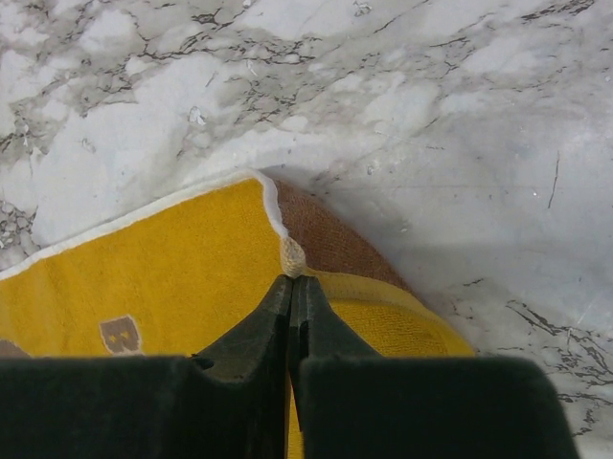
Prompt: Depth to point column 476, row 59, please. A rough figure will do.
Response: Approx. 0.16 m

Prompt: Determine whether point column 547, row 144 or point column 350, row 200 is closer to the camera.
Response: Point column 547, row 144

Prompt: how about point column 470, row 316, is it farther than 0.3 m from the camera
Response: No

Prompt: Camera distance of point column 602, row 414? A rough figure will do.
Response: Approx. 0.15 m

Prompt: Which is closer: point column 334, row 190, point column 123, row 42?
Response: Point column 334, row 190

